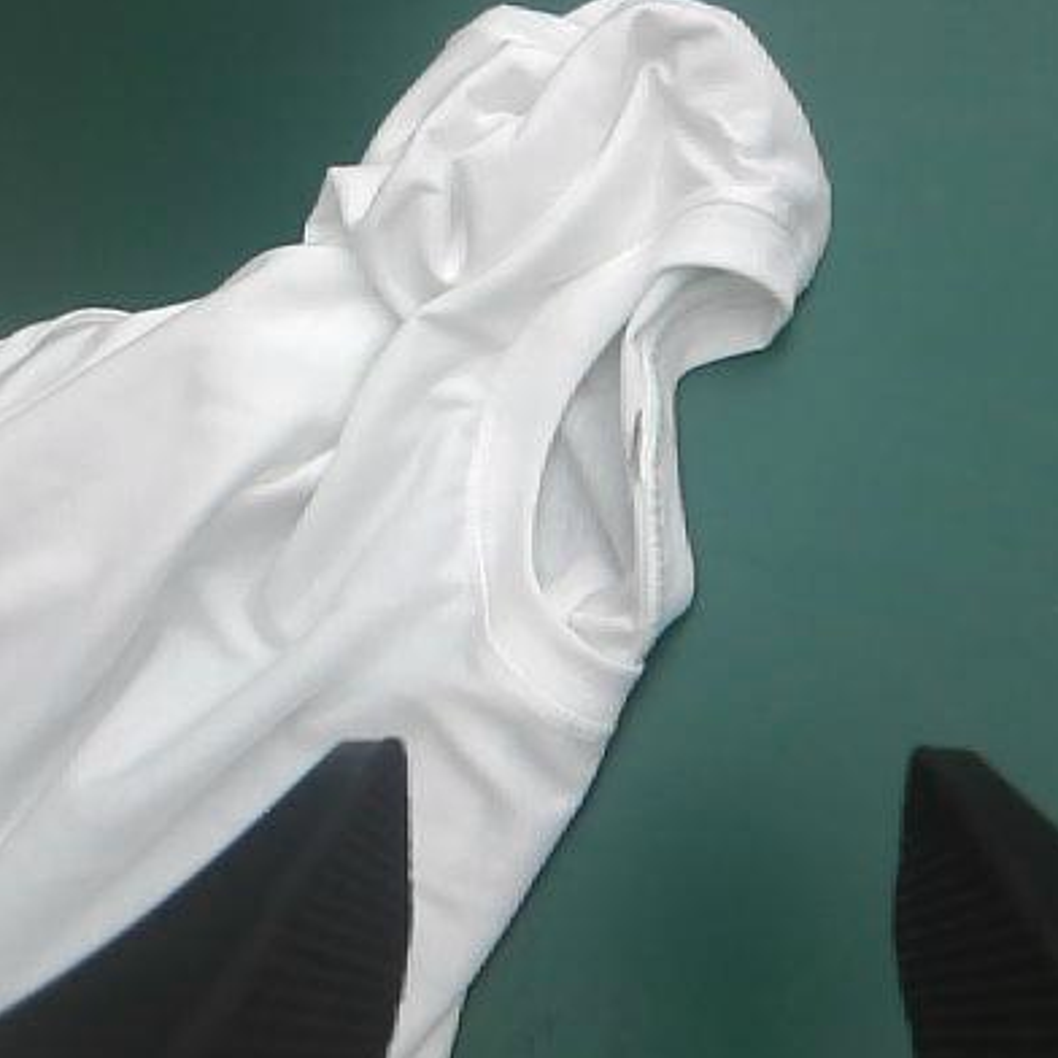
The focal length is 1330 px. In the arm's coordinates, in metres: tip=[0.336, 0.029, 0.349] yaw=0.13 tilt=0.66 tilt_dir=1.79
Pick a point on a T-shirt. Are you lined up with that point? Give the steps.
T-shirt: at (117, 562)
Spot straight below the gripper: (702, 873)
Offset right in the picture ~ -0.177 m
Offset up in the picture ~ 0.088 m
Picture right, in the arm's axes = (cos(yaw), sin(yaw)) = (cos(0.13), sin(0.13)) = (0.992, 0.130)
Picture up, in the arm's axes = (-sin(yaw), cos(yaw)) = (-0.130, 0.992)
Move = offset right * picture right + offset up * picture up = -0.177 * (0.992, 0.130) + 0.088 * (-0.130, 0.992) = (-0.187, 0.064) m
Goal = tip + move = (0.336, 0.029) + (-0.187, 0.064) = (0.149, 0.093) m
Distance to move = sqrt((-0.187)**2 + 0.064**2) = 0.198 m
Lined up (within 0.02 m)? 0.198 >= 0.02, so no
